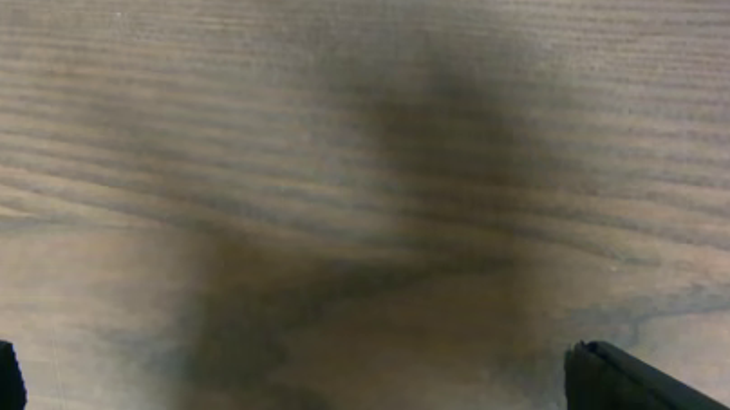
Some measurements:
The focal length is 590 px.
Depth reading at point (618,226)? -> 19.0 centimeters
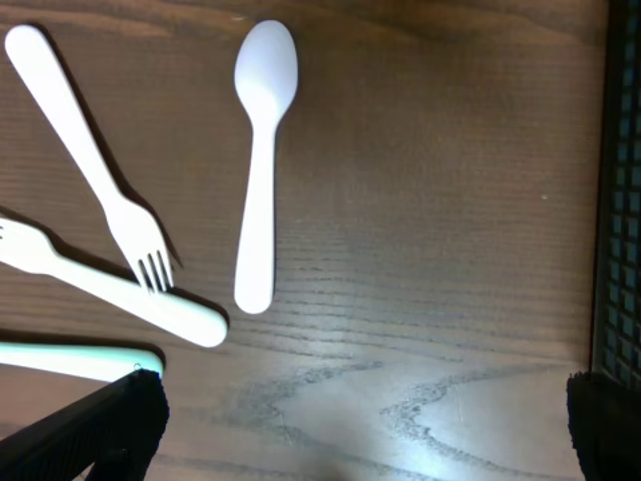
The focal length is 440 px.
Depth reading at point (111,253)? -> 26.3 centimeters
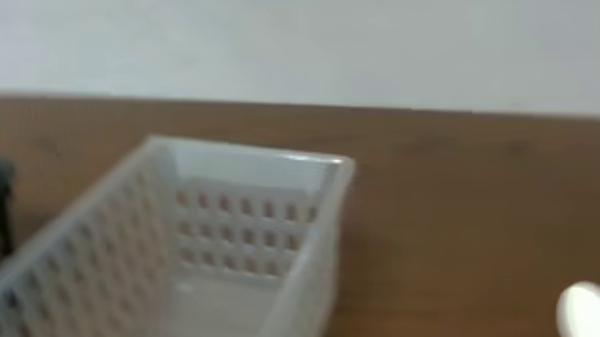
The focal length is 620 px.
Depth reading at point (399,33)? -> 57.8 centimeters
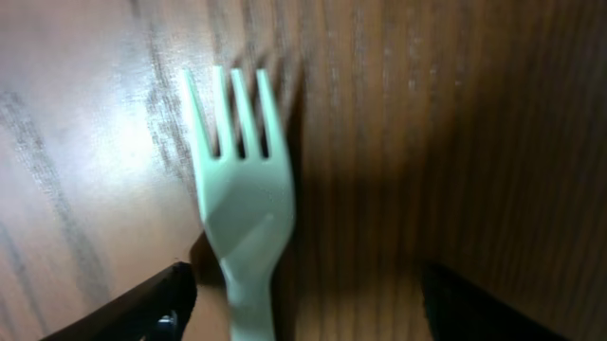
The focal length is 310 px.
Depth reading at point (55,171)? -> 8.7 centimeters
